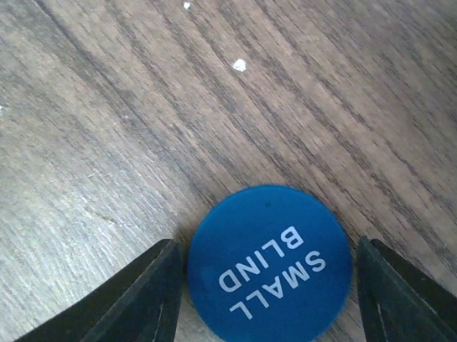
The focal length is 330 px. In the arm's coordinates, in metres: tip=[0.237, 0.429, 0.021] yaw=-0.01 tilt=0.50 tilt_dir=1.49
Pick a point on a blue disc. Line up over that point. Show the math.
Blue disc: pixel (270, 258)
Where the gripper would land: (269, 258)
Error right in the picture ≈ 0.000 m
Error up in the picture ≈ 0.000 m
Picture right, in the arm's axes = (cos(yaw), sin(yaw)) = (cos(-0.01), sin(-0.01)) = (1.000, -0.010)
Picture up, in the arm's axes = (-sin(yaw), cos(yaw)) = (0.010, 1.000)
Move = error right × picture right + error up × picture up = 0.000 × (1.000, -0.010) + 0.000 × (0.010, 1.000) = (0.000, 0.000) m
Goal = tip + move = (0.237, 0.429) + (0.000, 0.000) = (0.237, 0.429) m
Length of the move = √(0.000² + 0.000²) = 0.000 m
Lined up to begin with (within 0.02 m)? 0.000 < 0.02, so yes
